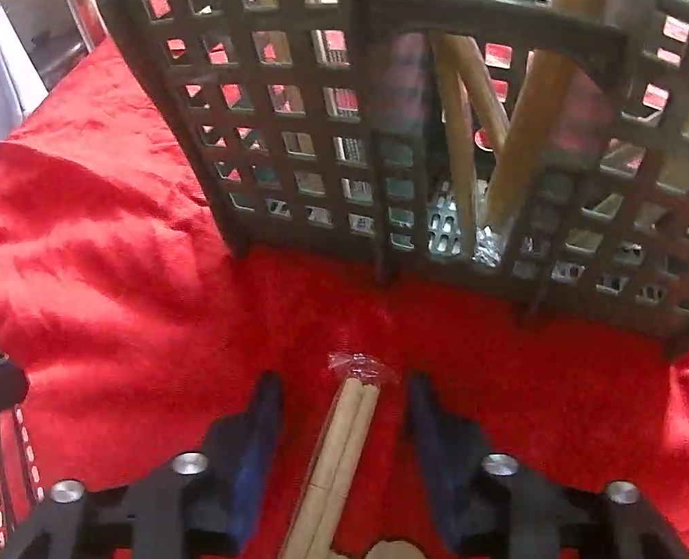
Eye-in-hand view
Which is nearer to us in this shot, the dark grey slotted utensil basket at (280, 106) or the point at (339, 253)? The dark grey slotted utensil basket at (280, 106)
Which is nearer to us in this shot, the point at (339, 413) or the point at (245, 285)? The point at (339, 413)
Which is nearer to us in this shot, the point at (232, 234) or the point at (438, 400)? The point at (438, 400)
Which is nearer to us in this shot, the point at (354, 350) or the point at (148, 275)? The point at (354, 350)
